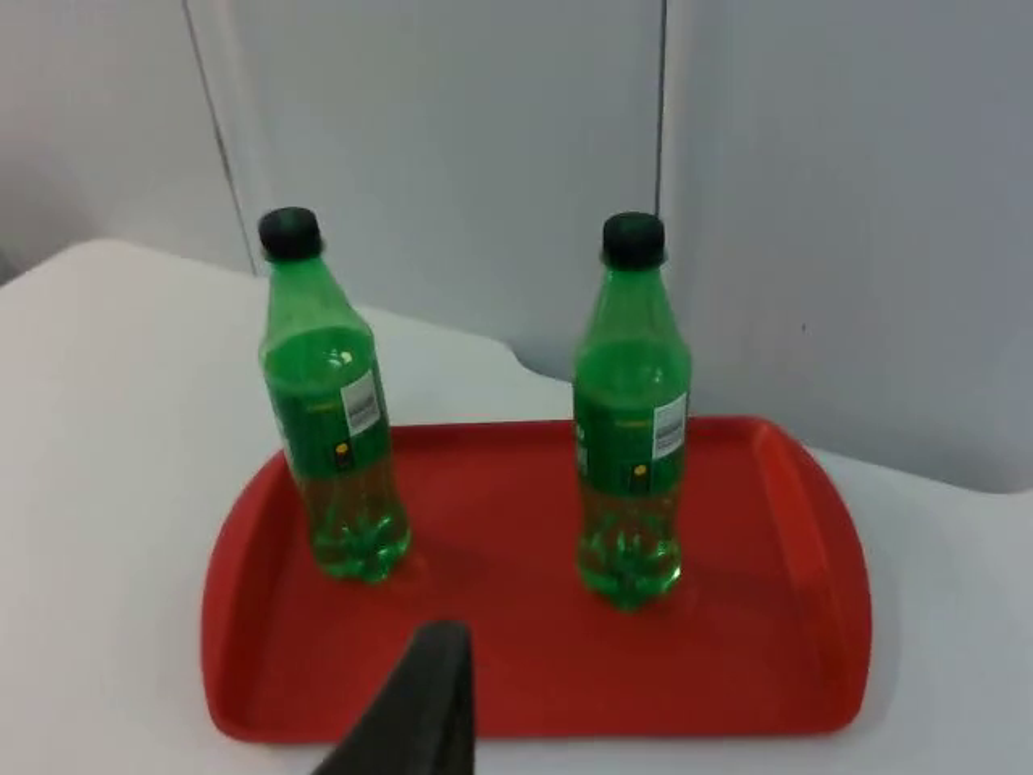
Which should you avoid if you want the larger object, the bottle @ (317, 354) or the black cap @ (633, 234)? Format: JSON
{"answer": "the black cap"}
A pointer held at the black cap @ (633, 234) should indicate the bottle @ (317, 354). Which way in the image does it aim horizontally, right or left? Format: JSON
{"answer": "left"}
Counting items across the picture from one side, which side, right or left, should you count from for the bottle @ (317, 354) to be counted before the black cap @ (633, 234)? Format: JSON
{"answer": "left"}
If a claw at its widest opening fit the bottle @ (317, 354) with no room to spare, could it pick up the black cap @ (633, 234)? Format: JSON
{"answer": "yes"}
